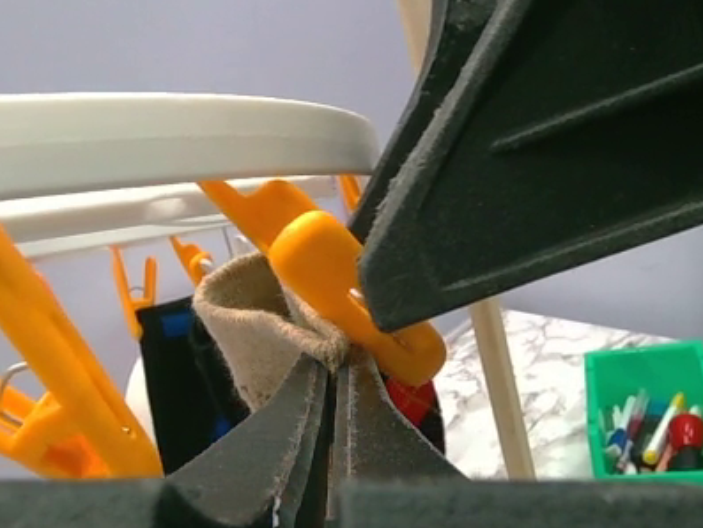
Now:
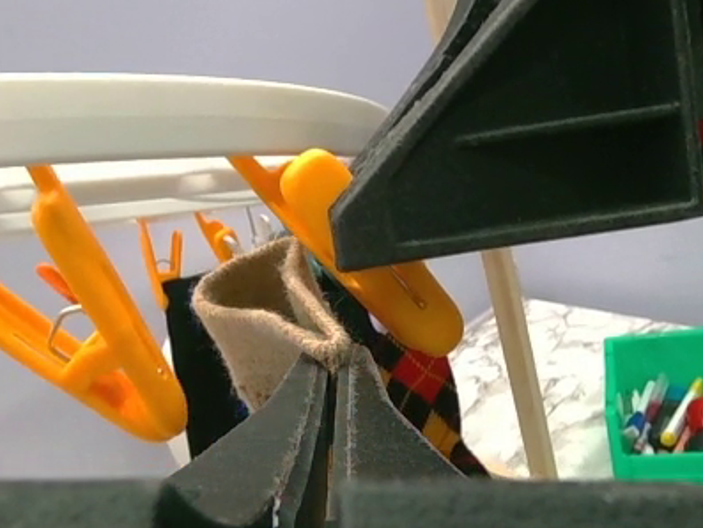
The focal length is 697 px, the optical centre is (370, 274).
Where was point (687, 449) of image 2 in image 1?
[670, 467]
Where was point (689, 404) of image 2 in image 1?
[671, 421]
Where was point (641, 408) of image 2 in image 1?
[623, 424]
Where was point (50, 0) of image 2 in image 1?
[10, 12]
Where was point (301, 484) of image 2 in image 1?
on the gripper
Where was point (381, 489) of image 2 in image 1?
on the gripper
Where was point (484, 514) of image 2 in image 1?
on the gripper
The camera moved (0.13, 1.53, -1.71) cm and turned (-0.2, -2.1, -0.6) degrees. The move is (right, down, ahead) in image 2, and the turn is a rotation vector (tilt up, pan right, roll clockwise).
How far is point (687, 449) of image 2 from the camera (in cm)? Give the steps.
Same point in image 1: (670, 467)
Lens distortion: small
Without the rotation = (670, 467) rotated by (0.2, 2.1, 0.6) degrees = (698, 471)
Shift in y = 471 - 449 = 22 px
Pixels from centre = 471 - 274 = 197 px
Depth = (focal length × move down - pixels from centre × move ahead) / shift = (697 × 1.53 - 197 × (-1.71)) / 22 = (1066.41 - (-336.87)) / 22 = 1403.28 / 22 = 63.8 cm
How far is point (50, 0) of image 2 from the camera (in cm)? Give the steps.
Same point in image 1: (10, 12)
Lens distortion: small
Without the rotation = (10, 12) rotated by (0.2, 2.1, 0.6) degrees = (44, 10)
Shift in y = 10 - 0 = 10 px
Pixels from centre = 10 - 274 = -264 px
Depth = (focal length × move down - pixels from centre × move ahead) / shift = (697 × 1.53 - (-264) × (-1.71)) / 10 = (1066.41 - 451.44) / 10 = 614.97 / 10 = 61.5 cm
